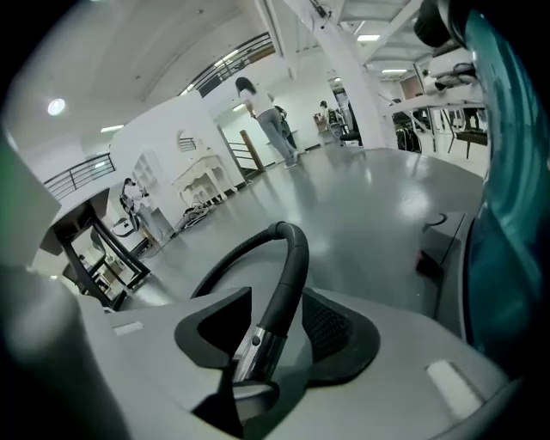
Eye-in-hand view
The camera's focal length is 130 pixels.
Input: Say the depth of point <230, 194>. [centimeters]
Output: 230.1 centimeters
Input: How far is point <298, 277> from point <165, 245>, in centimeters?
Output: 198.8 centimeters
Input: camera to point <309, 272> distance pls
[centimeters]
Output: 27.7 centimeters
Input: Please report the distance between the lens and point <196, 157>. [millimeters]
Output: 2027 millimeters
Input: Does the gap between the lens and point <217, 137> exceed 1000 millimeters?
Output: Yes
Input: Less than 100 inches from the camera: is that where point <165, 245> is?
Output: Yes
